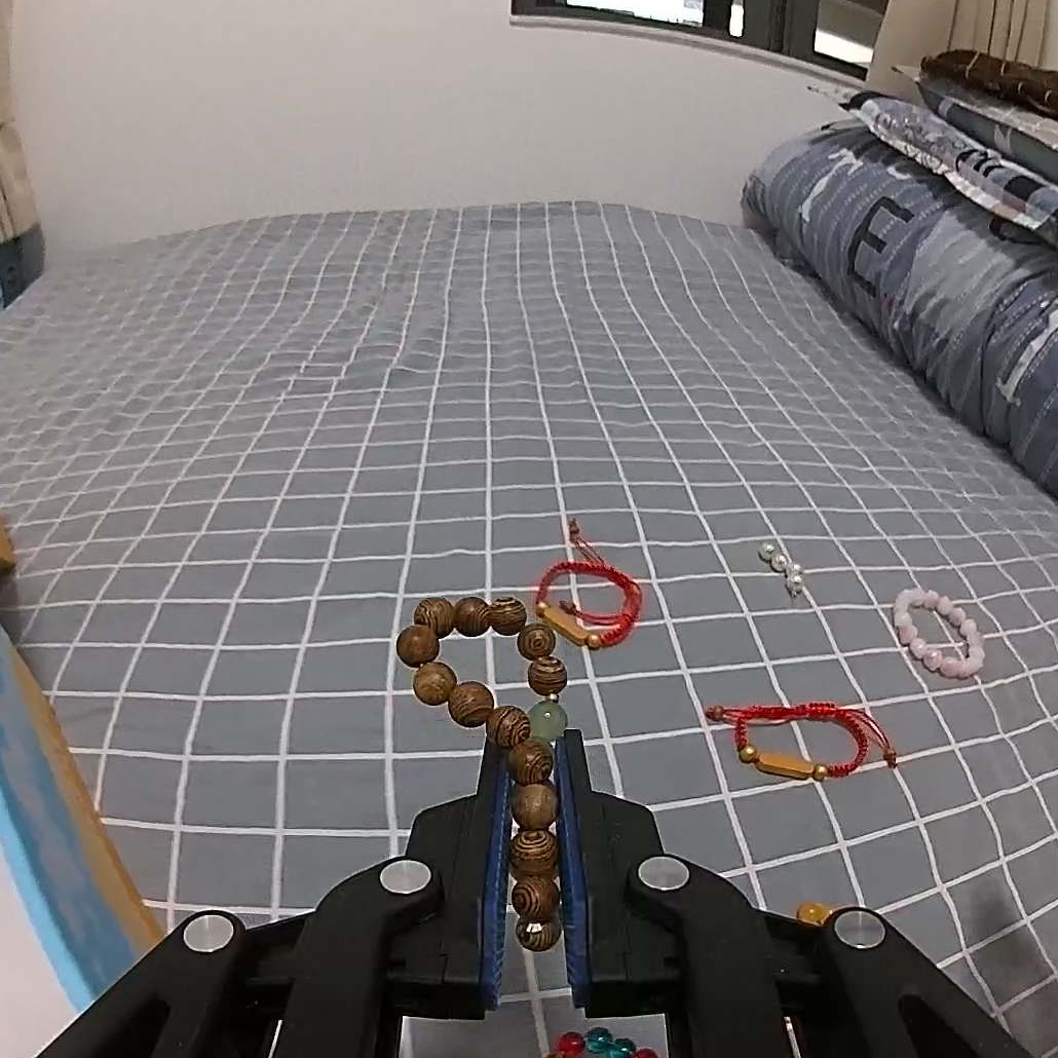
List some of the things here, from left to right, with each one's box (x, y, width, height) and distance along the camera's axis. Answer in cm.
1. red string bracelet: [535, 519, 108, 131]; 33.7 cm
2. red string bracelet: [705, 702, 194, 79]; 29.4 cm

